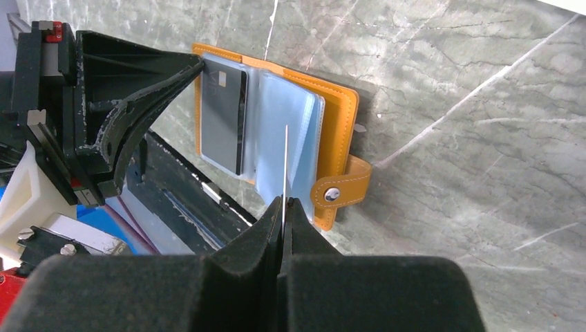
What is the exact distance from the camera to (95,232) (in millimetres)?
145

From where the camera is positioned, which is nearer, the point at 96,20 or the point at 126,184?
the point at 96,20

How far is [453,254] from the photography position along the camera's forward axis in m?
0.178

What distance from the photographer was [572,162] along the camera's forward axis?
13.1 cm

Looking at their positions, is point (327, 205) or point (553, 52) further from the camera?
point (327, 205)

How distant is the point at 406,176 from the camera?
17.9 cm

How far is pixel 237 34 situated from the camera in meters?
0.219

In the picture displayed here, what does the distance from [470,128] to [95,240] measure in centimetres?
19.1

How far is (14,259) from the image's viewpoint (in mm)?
127

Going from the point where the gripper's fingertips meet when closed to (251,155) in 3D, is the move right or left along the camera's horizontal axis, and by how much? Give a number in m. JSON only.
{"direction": "left", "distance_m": 0.032}

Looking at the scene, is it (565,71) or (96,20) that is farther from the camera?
(96,20)

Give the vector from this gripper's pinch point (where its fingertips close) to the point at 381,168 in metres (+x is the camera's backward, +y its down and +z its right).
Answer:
(-0.038, -0.016, 0.058)

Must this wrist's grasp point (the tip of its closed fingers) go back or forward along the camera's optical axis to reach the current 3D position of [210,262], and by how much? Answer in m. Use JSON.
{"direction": "back", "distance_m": 0.114}

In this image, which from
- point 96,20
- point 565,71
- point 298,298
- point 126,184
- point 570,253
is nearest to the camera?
point 298,298

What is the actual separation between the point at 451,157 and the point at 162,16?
0.261 metres

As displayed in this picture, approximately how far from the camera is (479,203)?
0.524 feet

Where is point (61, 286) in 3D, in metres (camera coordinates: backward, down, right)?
(-0.031, 0.013, -0.025)

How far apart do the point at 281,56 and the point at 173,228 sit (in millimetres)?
290

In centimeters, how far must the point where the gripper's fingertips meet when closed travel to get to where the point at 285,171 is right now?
4.7

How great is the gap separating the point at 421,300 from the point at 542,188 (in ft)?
0.495

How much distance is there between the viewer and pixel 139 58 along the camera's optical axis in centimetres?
21.8

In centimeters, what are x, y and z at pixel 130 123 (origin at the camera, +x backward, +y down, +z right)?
(-19.2, -2.6, -10.8)

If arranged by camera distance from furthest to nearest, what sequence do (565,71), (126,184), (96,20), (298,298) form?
(126,184), (96,20), (565,71), (298,298)

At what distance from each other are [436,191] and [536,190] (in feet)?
0.150

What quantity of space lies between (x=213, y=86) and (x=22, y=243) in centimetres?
15.4

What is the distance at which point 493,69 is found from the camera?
0.136 m

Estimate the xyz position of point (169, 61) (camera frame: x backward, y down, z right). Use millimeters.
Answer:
(-224, -77, -97)
